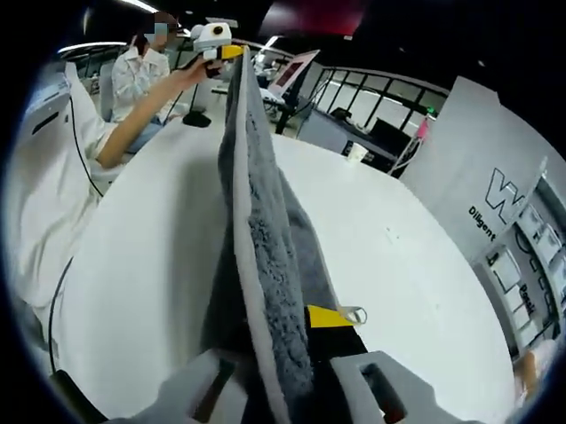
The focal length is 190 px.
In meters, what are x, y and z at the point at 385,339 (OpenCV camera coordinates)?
(0.136, 0.172, 0.182)

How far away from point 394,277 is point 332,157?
536mm

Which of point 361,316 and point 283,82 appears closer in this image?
point 361,316

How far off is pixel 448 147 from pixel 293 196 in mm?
2643

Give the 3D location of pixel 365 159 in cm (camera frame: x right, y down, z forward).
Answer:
(108.4, -71.4, 225.4)

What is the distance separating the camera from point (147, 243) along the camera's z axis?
181 millimetres

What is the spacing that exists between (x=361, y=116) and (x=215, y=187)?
16.309 ft

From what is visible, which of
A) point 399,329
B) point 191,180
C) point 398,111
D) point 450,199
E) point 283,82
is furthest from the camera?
point 398,111

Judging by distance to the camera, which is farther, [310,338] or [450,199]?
[450,199]

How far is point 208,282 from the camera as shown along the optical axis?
0.179 metres

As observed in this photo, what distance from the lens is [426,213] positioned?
71.8cm

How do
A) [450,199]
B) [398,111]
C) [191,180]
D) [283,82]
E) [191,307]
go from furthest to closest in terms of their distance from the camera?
[398,111] > [450,199] > [283,82] > [191,180] > [191,307]

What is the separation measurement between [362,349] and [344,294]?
18.4 cm

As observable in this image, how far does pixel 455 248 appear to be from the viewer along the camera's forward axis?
56.1 cm

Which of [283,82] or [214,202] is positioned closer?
[214,202]

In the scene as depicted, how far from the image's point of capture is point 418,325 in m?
0.211

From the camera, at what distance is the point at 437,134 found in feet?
5.753

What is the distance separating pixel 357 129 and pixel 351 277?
287.6cm

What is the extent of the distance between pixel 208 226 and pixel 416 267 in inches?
16.83

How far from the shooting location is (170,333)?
12.2cm

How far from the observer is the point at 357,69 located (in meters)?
3.973

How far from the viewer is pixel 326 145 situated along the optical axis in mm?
2372

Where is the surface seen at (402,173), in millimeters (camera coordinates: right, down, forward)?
(1747, -592, 2315)
